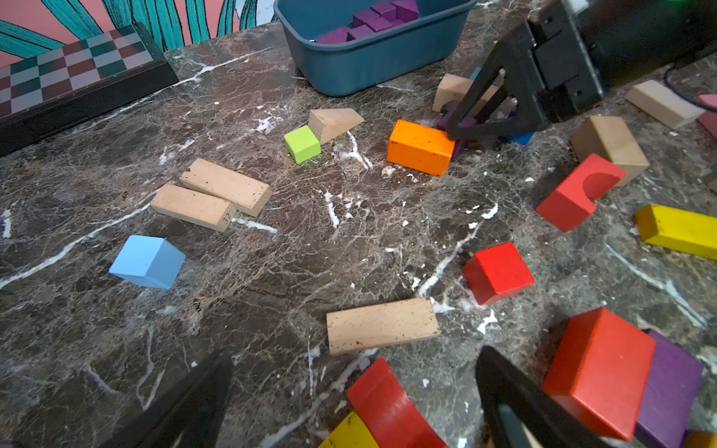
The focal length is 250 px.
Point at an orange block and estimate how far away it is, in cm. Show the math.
Pixel: (419, 145)
Endpoints: (389, 138), (451, 157)
Span in the image = √((451 - 389)² + (157 - 138)²) = 65 px
Actual span ≈ 5.9 cm
Depth = focal length · actual span / span in the image = 250 · 5.9 / 65 = 22.7 cm
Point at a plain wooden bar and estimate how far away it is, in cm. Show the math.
Pixel: (397, 322)
Endpoints: (328, 334), (435, 316)
Span in the image = √((435 - 328)² + (334 - 316)²) = 109 px
Actual span ≈ 7.4 cm
Depth = focal length · actual span / span in the image = 250 · 7.4 / 109 = 17.0 cm
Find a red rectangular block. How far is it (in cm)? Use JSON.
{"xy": [596, 380], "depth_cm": 13.9}
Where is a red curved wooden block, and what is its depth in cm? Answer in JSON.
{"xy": [568, 207], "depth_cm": 20.2}
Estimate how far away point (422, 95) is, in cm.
32.1
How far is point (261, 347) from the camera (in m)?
0.18
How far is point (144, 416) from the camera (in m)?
0.06
